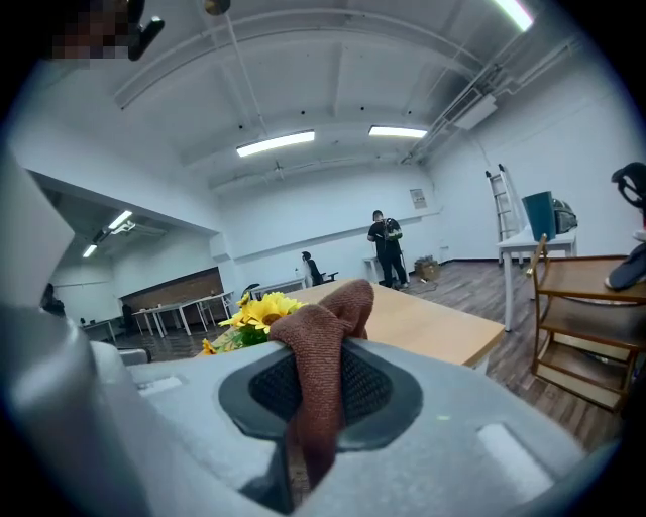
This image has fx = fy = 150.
Please identify which of pixel (x=372, y=167) and pixel (x=420, y=283) is nearest the camera.
pixel (x=420, y=283)

Please tell me the depth of pixel (x=244, y=141) as seen from the camera. I need it in metres. Just the number.
2.02

Where along the depth axis is pixel (x=351, y=202), counting from the camera? I need it in metres. Just the number.
3.45

Distance from pixel (x=244, y=141) to pixel (x=360, y=153)? I need it in metres. Just the number.
2.42

Say the depth of pixel (x=360, y=153). I need it in metres. Just the number.
3.02

Along the viewing direction, how far away is pixel (x=203, y=304)? I need it in metres. Just the number.
3.08

How far is pixel (x=420, y=283) away from pixel (x=203, y=304)? I need it in metres. Just the number.
4.99

